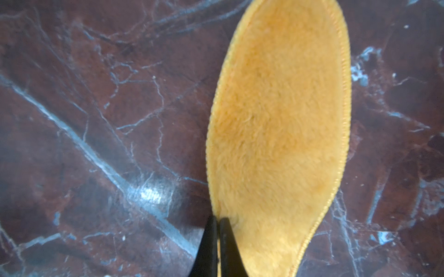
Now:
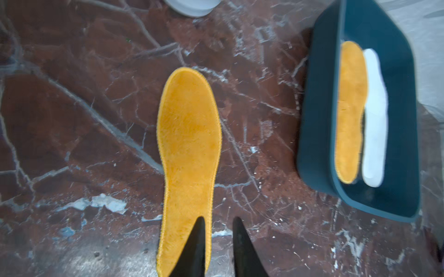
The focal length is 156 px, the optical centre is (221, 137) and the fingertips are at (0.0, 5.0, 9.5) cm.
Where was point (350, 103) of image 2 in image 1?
out of view
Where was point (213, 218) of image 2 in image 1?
out of view
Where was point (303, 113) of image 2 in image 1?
out of view
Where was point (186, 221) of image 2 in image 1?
out of view
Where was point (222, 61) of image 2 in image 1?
[367, 23]
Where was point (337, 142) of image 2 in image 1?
out of view
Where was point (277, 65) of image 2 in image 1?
out of view
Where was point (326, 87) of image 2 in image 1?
out of view
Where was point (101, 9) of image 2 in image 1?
out of view
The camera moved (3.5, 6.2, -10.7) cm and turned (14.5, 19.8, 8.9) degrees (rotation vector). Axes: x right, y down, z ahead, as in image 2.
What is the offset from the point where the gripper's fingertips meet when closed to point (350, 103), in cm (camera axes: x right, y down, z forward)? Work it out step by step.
Match in image 1: out of view, so can't triangulate
Estimated depth ≈ 23.9 cm
Right of the camera ≈ 19.9 cm
Down from the camera ≈ -4.9 cm
Offset = (right, down, depth) − fingertips = (19.9, -4.9, 23.9) − (0.0, 5.0, 9.5) = (19.9, -9.9, 14.4) cm
Between the fingers? no
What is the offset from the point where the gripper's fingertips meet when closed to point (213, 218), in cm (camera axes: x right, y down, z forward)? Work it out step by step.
Match in image 1: out of view, so can't triangulate
Estimated depth ≈ 19.5 cm
Right of the camera ≈ -1.0 cm
Down from the camera ≈ 9.5 cm
Offset = (right, down, depth) − fingertips = (-1.0, 9.5, 19.5) − (0.0, 5.0, 9.5) = (-1.0, 4.5, 10.0) cm
Between the fingers? no
